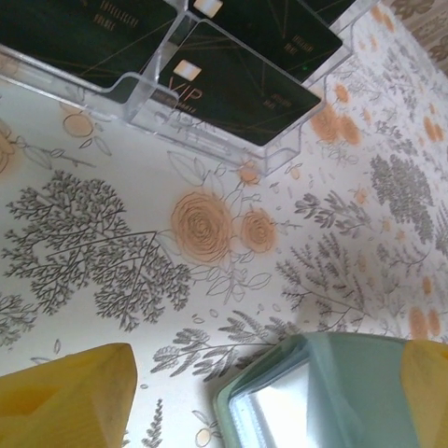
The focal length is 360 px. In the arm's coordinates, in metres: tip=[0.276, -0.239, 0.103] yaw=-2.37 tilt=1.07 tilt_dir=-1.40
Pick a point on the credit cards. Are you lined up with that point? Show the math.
Credit cards: pixel (241, 79)
Spot straight below the gripper: (118, 359)
Error right in the picture ≈ 0.029 m
Error up in the picture ≈ 0.137 m
Picture right, in the arm's axes = (cos(yaw), sin(yaw)) = (cos(-2.37), sin(-2.37)) = (-0.717, -0.697)
Picture up, in the arm's axes = (-sin(yaw), cos(yaw)) = (0.697, -0.717)
Move = error right × picture right + error up × picture up = 0.029 × (-0.717, -0.697) + 0.137 × (0.697, -0.717) = (0.075, -0.118) m
Target = tip + move = (0.276, -0.239) + (0.075, -0.118) = (0.351, -0.357) m
Distance to move = √(0.075² + (-0.118)²) = 0.140 m
Lined up (within 0.02 m)? 0.140 ≥ 0.02, so no
